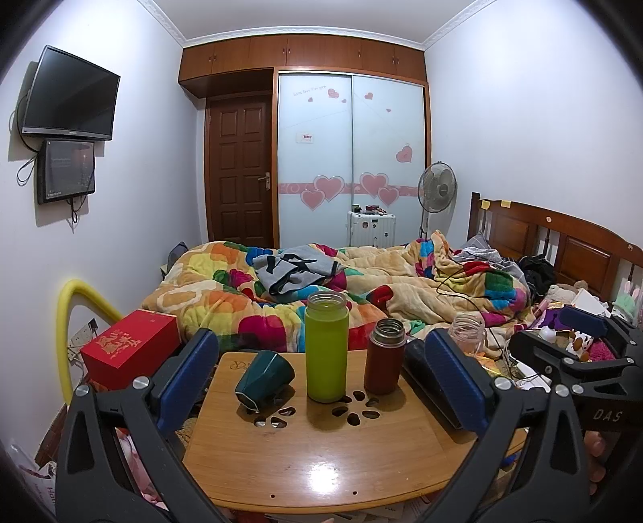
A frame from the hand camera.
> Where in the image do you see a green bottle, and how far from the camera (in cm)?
x=326, y=346, 32.4cm
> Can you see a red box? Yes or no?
yes
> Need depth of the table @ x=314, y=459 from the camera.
25.0cm
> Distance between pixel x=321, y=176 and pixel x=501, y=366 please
208.1cm
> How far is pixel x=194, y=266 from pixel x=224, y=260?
15.0cm
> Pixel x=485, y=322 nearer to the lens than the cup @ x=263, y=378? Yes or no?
no
